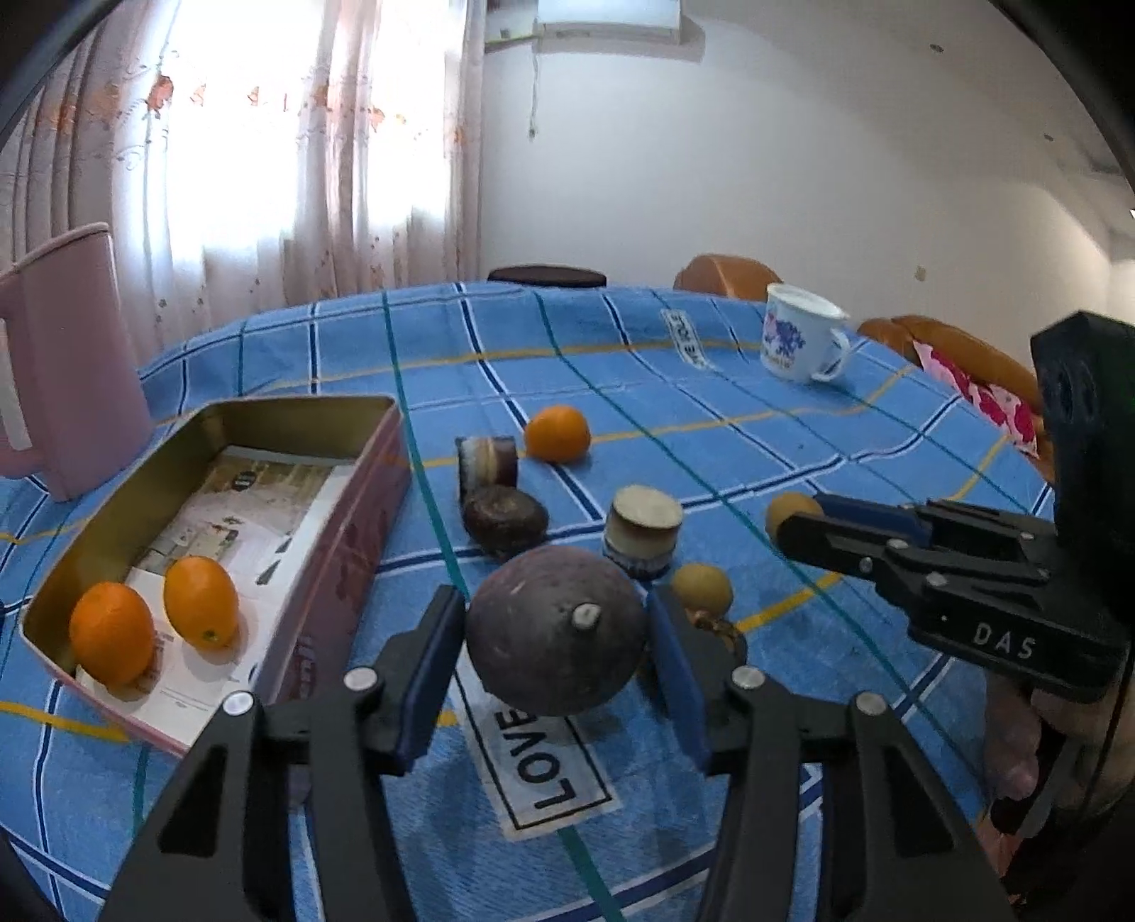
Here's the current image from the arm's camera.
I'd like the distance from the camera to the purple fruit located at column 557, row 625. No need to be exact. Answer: In this image, the depth of the purple fruit located at column 557, row 625 is roughly 0.10 m.
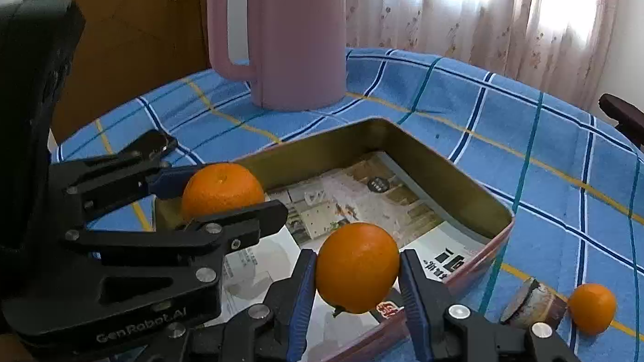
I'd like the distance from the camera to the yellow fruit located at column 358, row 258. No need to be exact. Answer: In this image, the depth of the yellow fruit located at column 358, row 258 is roughly 0.10 m.
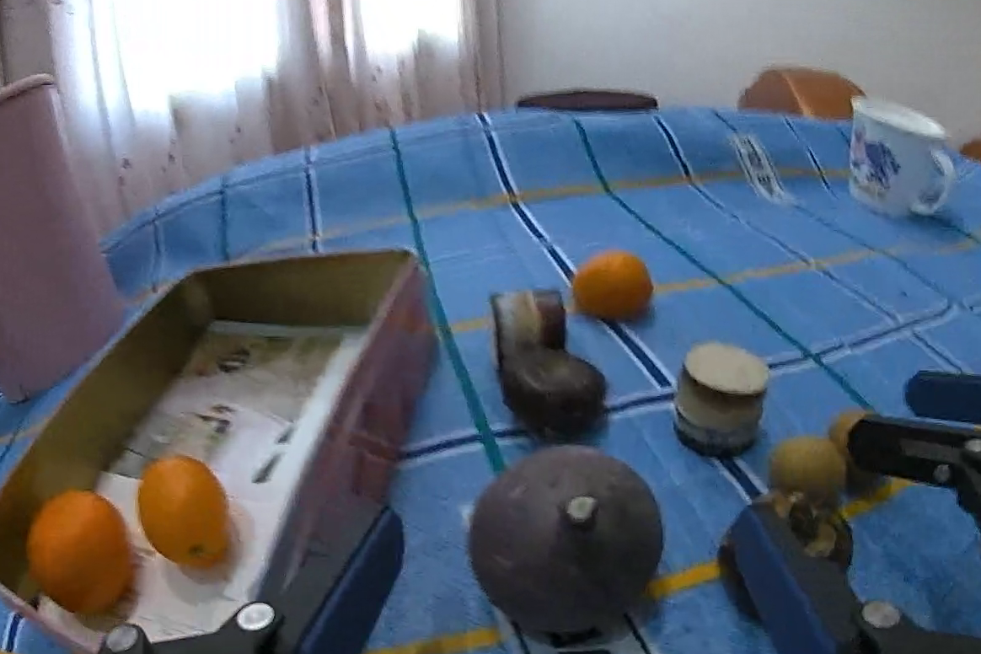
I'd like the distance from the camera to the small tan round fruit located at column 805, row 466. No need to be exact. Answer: In this image, the depth of the small tan round fruit located at column 805, row 466 is roughly 0.15 m.
